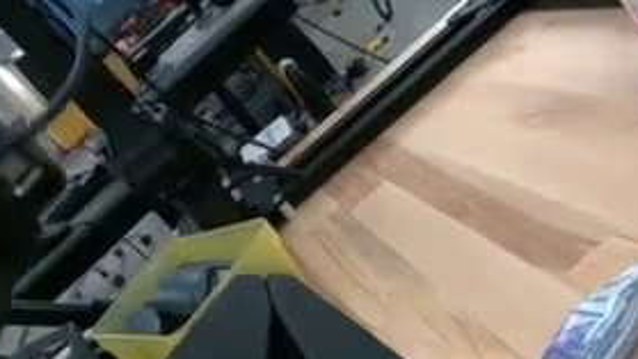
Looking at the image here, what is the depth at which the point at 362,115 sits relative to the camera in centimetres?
83.3

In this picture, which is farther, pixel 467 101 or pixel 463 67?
pixel 463 67

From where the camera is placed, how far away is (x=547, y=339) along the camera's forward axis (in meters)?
0.39

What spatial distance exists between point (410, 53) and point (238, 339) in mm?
814

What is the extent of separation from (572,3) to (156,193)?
430 mm

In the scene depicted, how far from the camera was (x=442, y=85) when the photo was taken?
0.79 m

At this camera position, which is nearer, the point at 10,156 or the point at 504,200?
the point at 10,156

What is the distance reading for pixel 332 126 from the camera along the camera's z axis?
85.1cm

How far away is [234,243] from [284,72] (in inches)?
53.21

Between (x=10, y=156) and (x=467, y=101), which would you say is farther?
(x=467, y=101)

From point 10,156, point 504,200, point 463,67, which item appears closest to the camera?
point 10,156

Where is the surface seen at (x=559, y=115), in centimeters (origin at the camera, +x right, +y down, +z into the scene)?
(17.0, -4.7, 57.4)

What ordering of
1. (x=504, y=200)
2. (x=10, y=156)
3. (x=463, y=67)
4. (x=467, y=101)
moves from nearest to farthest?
(x=10, y=156)
(x=504, y=200)
(x=467, y=101)
(x=463, y=67)

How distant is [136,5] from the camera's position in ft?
4.13

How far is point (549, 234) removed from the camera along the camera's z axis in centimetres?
46.2

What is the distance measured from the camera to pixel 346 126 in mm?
847

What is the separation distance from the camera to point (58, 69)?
664 millimetres

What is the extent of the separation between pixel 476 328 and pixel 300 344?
36.9cm

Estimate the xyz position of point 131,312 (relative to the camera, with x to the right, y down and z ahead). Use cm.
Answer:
(-16.8, 11.8, 64.4)

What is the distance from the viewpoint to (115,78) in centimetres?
68.7

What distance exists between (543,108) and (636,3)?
0.20m

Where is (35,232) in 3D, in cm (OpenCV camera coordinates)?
(-13.6, 2.5, 33.8)

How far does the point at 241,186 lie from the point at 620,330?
510 mm
